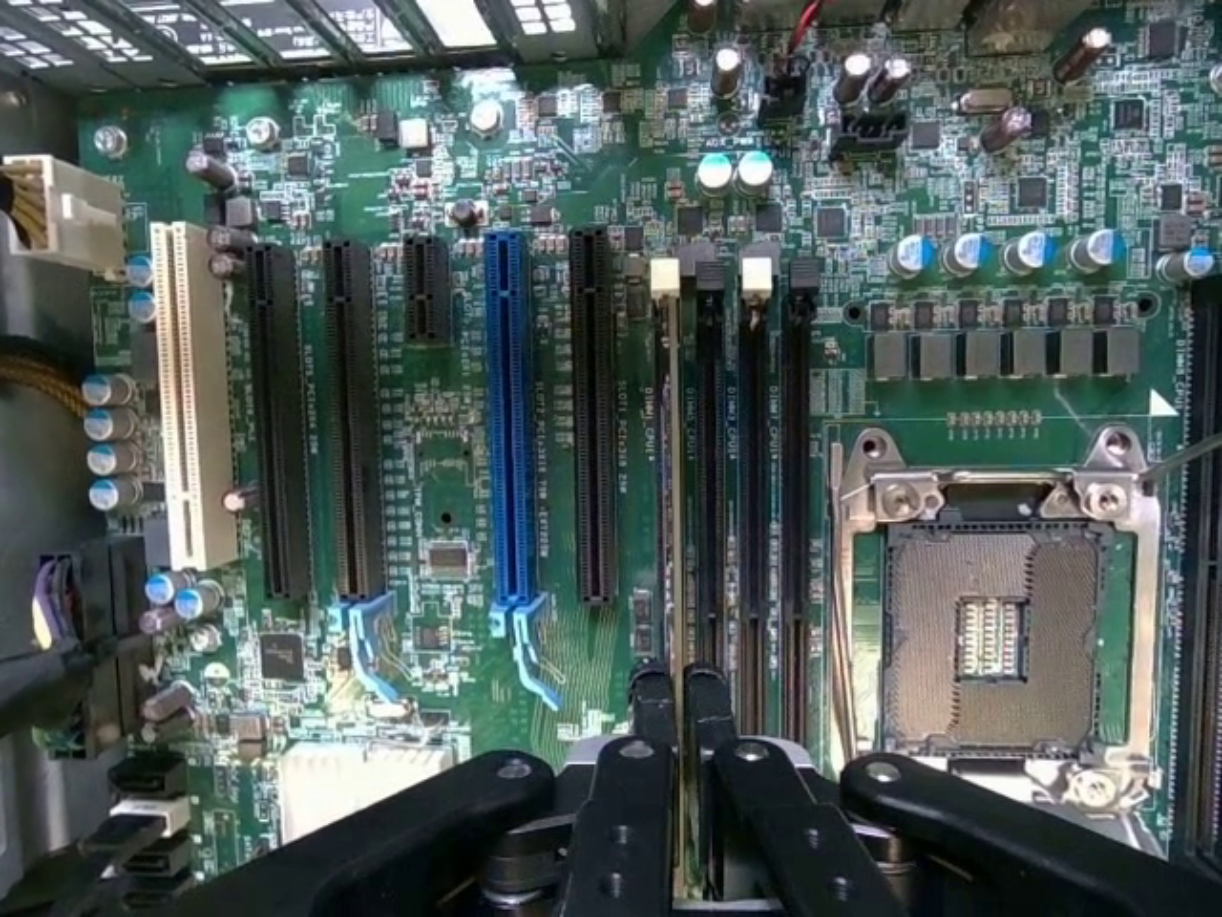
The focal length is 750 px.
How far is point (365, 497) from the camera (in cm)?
19.1
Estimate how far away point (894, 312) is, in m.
0.18
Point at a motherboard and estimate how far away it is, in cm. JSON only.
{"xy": [753, 344], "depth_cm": 18.0}
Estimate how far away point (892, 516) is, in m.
0.18
